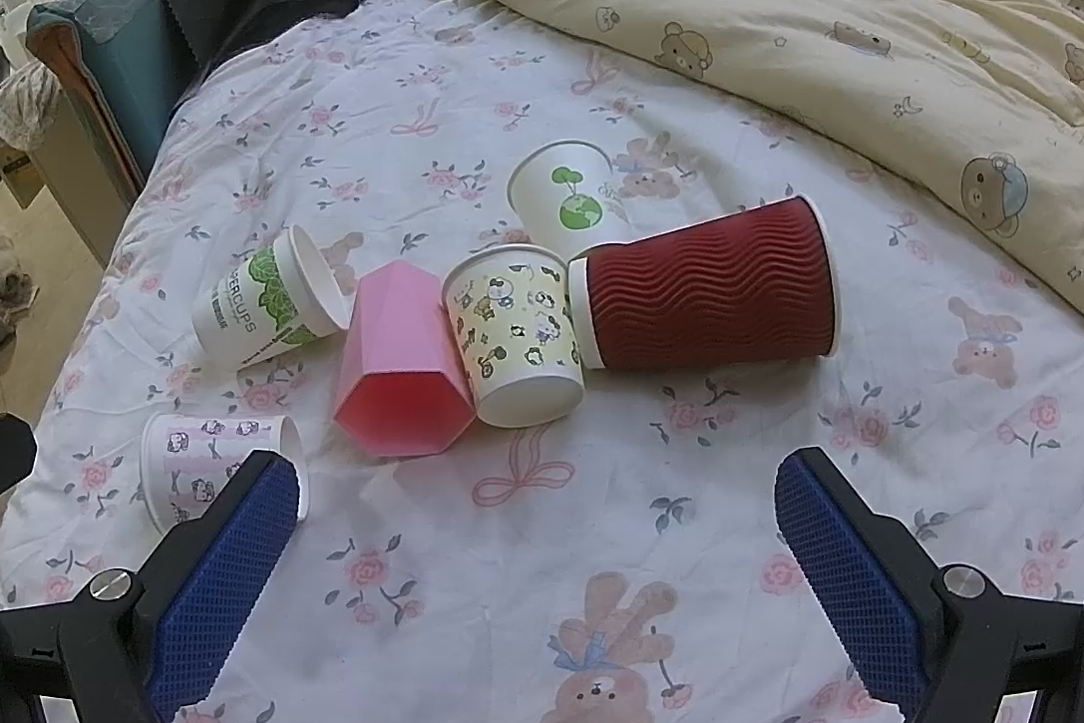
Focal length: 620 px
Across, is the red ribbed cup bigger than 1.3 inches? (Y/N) Y.
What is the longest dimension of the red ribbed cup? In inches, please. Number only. 5.0
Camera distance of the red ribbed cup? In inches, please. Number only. 10.9
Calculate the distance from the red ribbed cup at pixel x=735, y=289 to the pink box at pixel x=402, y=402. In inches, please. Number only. 6.5
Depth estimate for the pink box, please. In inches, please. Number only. 11.0
